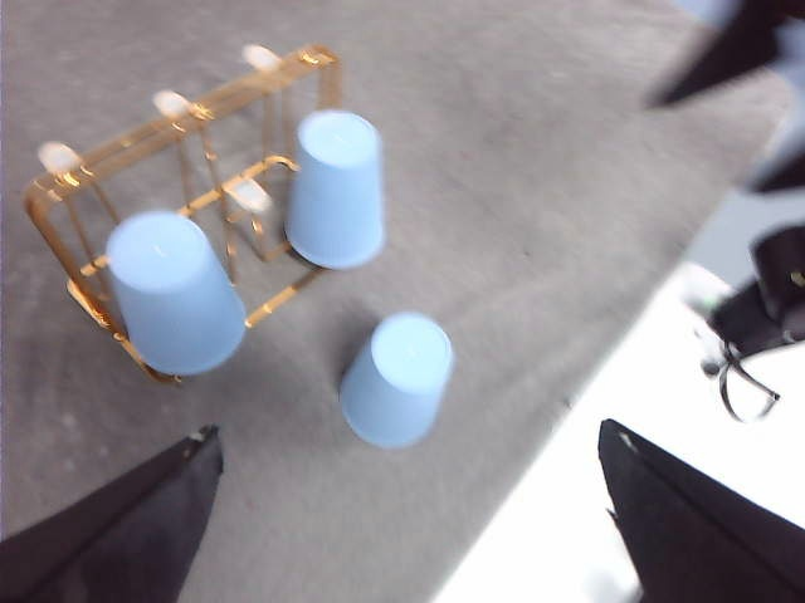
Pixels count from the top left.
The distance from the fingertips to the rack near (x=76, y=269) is 35.1 centimetres.
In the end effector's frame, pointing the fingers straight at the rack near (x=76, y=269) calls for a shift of 22.7 centimetres to the left and 4.4 centimetres down.
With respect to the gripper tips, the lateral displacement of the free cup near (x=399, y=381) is 0.9 centimetres to the left.
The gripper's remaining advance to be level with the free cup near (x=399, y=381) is 21.8 centimetres.
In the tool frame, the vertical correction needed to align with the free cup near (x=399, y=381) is 10.4 centimetres down.
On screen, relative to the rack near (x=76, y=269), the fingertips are lower.
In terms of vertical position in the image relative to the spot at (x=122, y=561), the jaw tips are further up.
